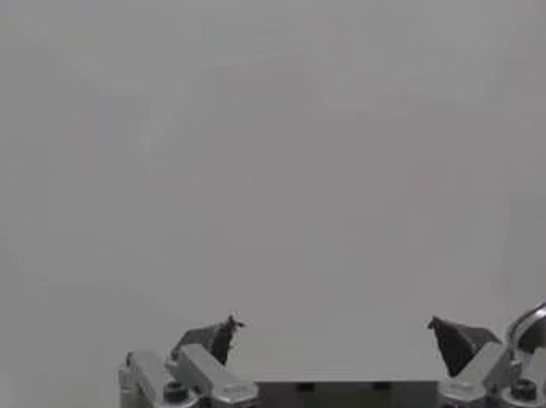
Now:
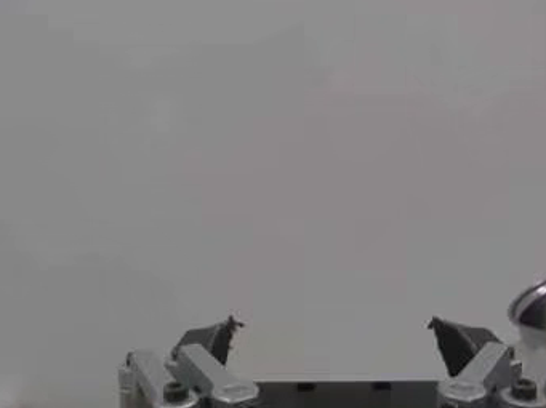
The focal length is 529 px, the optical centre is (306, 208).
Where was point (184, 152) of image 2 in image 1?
[181, 168]
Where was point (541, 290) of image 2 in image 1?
[540, 312]
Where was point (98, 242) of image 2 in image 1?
[92, 258]
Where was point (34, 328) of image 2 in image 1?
[25, 345]
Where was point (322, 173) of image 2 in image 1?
[319, 191]
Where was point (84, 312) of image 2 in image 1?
[75, 329]
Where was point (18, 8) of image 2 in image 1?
[16, 22]
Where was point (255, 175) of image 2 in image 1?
[251, 192]
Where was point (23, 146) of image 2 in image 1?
[18, 160]
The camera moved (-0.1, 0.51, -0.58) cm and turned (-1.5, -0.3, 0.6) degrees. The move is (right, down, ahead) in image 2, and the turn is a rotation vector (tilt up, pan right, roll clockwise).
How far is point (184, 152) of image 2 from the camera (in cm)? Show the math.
Same point in image 1: (181, 168)
Lens distortion: small
Without the rotation = (181, 168) rotated by (1.5, 0.3, -0.6) degrees = (183, 155)
Shift in y = 155 - 152 = 3 px, too small to triangulate
Depth ~ 71.7 cm
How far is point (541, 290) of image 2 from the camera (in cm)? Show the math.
Same point in image 1: (540, 312)
Lens distortion: small
Without the rotation = (540, 312) rotated by (1.5, 0.3, -0.6) degrees = (543, 295)
Shift in y = 295 - 290 = 5 px, too small to triangulate
Depth ~ 51.6 cm
